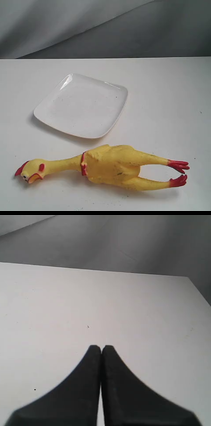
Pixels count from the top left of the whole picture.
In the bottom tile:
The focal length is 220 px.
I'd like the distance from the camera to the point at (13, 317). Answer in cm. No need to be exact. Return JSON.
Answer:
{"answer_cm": 43}
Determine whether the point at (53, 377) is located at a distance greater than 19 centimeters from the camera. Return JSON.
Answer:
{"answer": true}
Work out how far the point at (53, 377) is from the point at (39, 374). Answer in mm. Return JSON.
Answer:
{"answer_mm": 22}
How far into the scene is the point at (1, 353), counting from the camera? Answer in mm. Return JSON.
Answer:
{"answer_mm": 355}
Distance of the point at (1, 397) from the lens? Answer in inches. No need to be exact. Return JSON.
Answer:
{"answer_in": 12}
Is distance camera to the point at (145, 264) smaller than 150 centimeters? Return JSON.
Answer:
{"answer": true}
